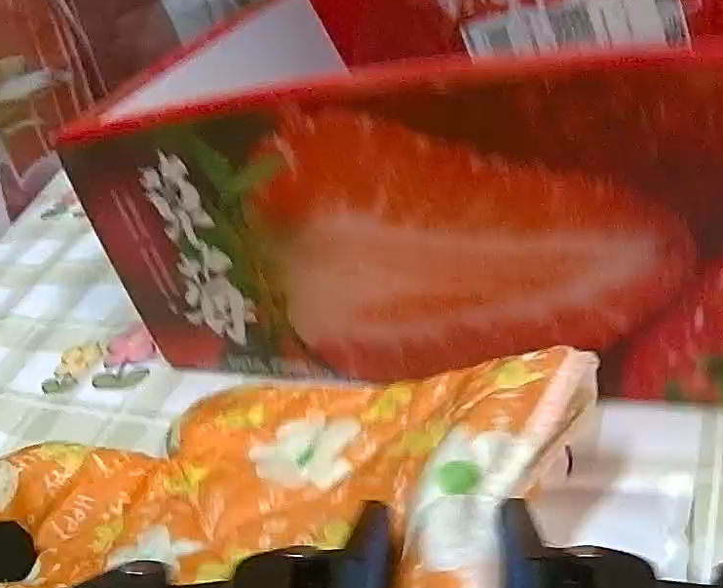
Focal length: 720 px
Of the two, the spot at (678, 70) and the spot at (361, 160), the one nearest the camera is the spot at (678, 70).
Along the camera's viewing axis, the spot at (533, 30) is 398 millimetres out.
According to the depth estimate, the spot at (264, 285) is 286 millimetres from the camera.
